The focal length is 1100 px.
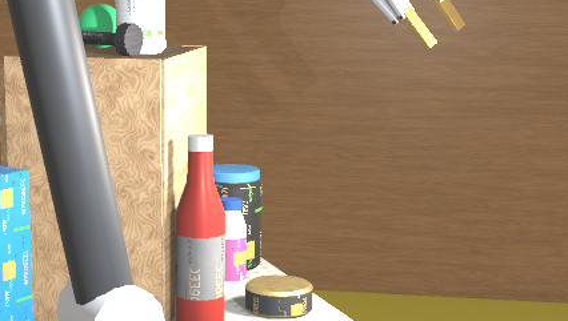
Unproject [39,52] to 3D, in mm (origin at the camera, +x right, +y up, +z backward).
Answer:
(-203, 90, -904)

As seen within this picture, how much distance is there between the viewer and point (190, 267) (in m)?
1.271

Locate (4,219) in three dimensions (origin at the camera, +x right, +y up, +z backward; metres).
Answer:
(-0.310, -0.065, -1.199)

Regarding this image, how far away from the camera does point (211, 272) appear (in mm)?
1275

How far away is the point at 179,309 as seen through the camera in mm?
1290

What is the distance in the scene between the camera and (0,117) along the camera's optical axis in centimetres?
128.3

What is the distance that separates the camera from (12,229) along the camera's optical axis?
1.211 meters

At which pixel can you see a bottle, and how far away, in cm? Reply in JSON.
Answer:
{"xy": [235, 245], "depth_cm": 144.0}

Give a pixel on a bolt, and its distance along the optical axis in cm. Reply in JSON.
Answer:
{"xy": [123, 39], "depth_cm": 126.2}

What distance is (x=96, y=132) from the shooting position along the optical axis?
94.2 centimetres

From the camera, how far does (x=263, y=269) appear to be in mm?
1566

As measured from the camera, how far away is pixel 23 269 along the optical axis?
1.231 metres
